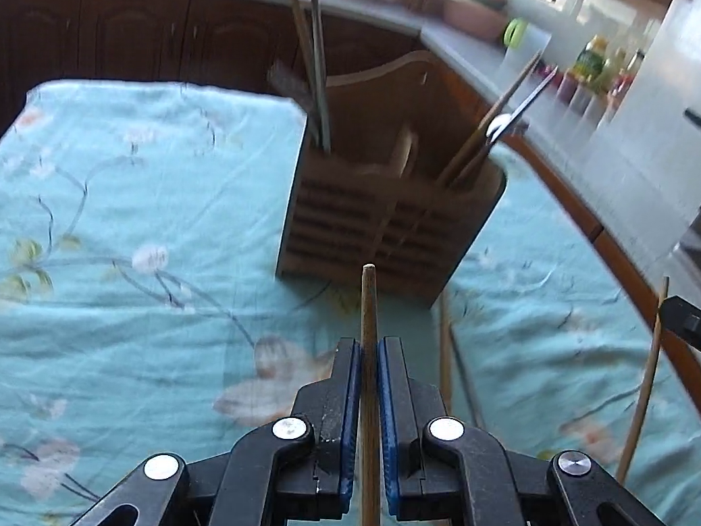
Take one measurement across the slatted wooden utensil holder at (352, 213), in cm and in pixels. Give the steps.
True size ~ 18.6 cm
Edge pixels: (379, 286), (423, 53)
Size in the image = sqrt((423 - 379)**2 + (286 - 53)**2) = 237 px
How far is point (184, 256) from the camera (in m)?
0.310
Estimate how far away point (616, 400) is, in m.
0.333
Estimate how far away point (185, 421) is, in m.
0.217
